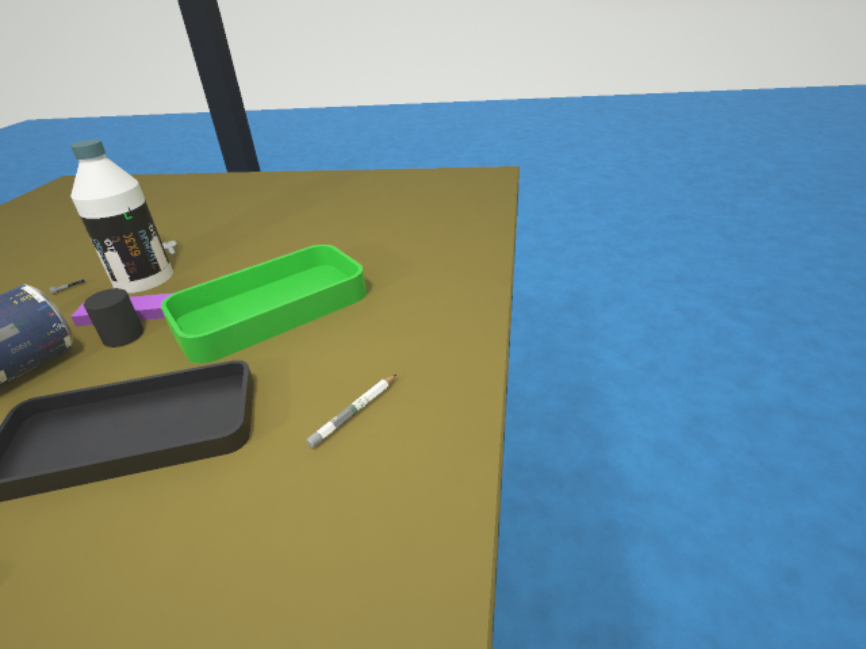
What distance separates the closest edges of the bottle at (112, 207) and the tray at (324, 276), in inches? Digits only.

4

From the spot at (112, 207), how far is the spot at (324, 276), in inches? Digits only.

9

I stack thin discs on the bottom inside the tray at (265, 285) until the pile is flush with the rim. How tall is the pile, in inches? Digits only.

1

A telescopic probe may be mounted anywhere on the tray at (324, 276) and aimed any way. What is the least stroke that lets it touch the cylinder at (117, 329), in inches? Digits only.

1

